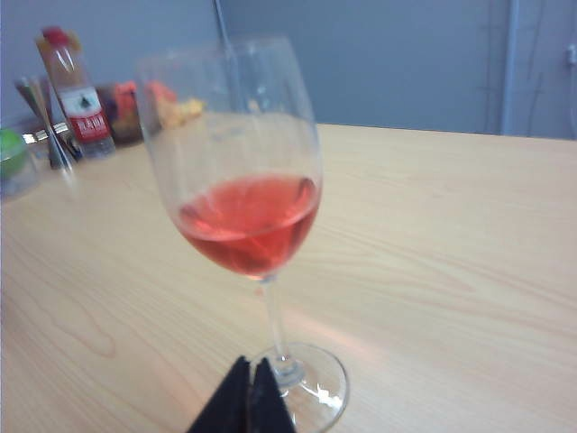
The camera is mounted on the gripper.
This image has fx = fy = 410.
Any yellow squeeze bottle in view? no
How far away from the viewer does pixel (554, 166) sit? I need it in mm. 514 mm
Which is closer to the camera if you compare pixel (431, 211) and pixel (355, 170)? pixel (431, 211)
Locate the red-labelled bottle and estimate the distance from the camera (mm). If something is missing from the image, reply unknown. (77, 99), 816 mm
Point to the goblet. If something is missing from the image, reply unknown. (249, 217)
